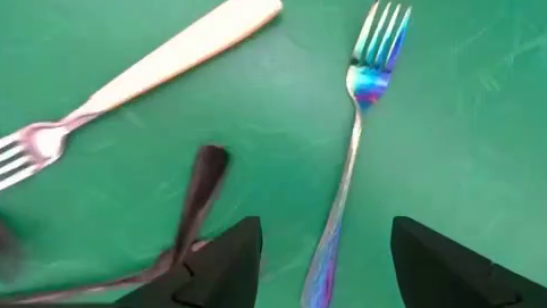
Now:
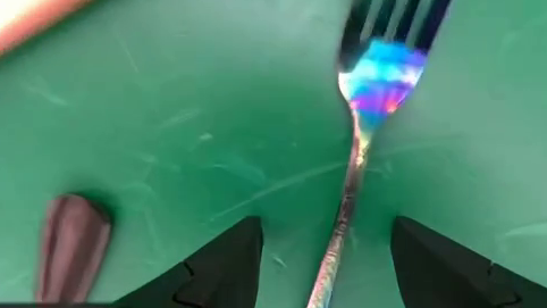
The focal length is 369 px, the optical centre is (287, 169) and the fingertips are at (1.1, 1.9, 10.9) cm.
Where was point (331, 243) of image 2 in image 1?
[344, 175]
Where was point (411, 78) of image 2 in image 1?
[384, 83]
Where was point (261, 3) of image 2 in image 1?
[308, 52]
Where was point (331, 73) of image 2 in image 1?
[343, 84]
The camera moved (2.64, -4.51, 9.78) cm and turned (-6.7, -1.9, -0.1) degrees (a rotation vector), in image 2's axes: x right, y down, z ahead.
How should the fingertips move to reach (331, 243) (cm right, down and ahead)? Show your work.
In image 1: (344, 175)
Lens distortion: small
Corrected for the turn = (344, 175) rotated by (6.7, 1.9, 0.1) degrees = (357, 132)
Disparity in y = 132 − 243 = -111 px
Pixels from centre = 132 − 169 = -37 px
Depth = (focal length × move down − pixels from centre × move ahead) ÷ disparity = (369 × (-4.51) − (-37) × 9.78) ÷ (-111) = (-1664.19 − (-361.86)) ÷ (-111) = -1302.33 ÷ (-111) = 11.7 cm
Right of the camera = (x − centre x) × depth ÷ focal length = (331 − 287) × 11.7 ÷ 369 = 1.4 cm
Down from the camera = (y − centre y) × depth ÷ focal length = (243 − 169) × 11.7 ÷ 369 = 2.3 cm
Offset = (right, down, depth) − fingertips = (1.4, 2.3, 11.7) − (1.1, 1.9, 10.9) = (0.3, 0.4, 0.8) cm
Between the fingers? maybe
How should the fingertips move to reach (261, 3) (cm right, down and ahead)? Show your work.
In image 1: (308, 52)
Lens distortion: small
Corrected for the turn = (308, 52) rotated by (6.7, 1.9, 0.1) degrees = (322, 2)
Disparity in x = 322 − 261 = 61 px
Pixels from centre = 322 − 287 = 35 px
Depth = (focal length × move right − pixels from centre × move ahead) ÷ disparity = (369 × 2.64 − 35 × 9.78) ÷ 61 = (974.16 − 342.3) ÷ 61 = 631.86 ÷ 61 = 10.4 cm
Right of the camera = (x − centre x) × depth ÷ focal length = (261 − 287) × 10.4 ÷ 369 = -0.7 cm
Down from the camera = (y − centre y) × depth ÷ focal length = (3 − 169) × 10.4 ÷ 369 = -4.7 cm
Offset = (right, down, depth) − fingertips = (-0.7, -4.7, 10.4) − (1.1, 1.9, 10.9) = (-1.8, -6.6, -0.5) cm
Between the fingers? no
